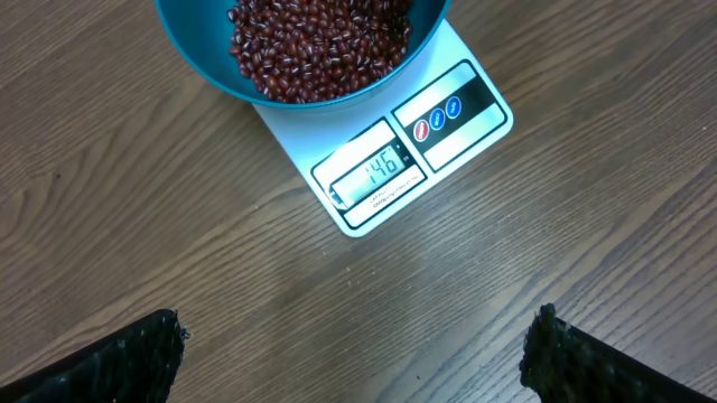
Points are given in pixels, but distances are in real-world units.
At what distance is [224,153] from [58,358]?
215 millimetres

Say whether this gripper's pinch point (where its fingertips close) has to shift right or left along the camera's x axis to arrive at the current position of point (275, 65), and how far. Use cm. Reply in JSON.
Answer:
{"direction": "left", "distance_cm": 5.5}

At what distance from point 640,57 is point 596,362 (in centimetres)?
30.3

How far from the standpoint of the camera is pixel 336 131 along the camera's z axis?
0.266 m

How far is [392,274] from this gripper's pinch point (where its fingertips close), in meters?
0.188

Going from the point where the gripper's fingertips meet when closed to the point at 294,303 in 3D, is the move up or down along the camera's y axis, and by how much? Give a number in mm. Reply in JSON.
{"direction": "down", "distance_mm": 45}

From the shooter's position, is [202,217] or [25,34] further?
[25,34]

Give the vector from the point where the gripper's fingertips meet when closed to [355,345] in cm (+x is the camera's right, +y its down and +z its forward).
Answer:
(-0.3, 7.6, 18.3)

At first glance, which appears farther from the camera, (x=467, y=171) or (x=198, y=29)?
(x=467, y=171)

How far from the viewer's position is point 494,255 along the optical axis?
0.276 meters

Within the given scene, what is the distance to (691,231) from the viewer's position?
0.267 meters

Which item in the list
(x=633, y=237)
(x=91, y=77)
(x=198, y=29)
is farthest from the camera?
(x=91, y=77)

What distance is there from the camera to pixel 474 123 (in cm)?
26.6

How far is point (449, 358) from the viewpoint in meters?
0.273

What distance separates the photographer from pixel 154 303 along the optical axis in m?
0.291

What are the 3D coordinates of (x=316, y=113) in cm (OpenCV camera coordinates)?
(-3.2, -6.5, 26.5)

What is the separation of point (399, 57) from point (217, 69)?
0.115 meters

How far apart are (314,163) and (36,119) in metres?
0.250

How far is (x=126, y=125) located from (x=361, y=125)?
7.88 inches

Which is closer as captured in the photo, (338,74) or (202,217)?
(338,74)

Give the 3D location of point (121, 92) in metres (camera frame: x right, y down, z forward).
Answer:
(-0.201, -0.093, 0.304)

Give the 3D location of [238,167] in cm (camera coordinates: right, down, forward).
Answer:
(-9.8, -2.9, 29.3)

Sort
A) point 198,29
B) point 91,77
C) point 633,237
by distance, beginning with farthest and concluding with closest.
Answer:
1. point 91,77
2. point 633,237
3. point 198,29

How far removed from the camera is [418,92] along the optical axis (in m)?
0.264

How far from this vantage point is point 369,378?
0.276 m

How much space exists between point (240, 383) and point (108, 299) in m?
0.128

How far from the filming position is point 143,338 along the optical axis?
7.9cm
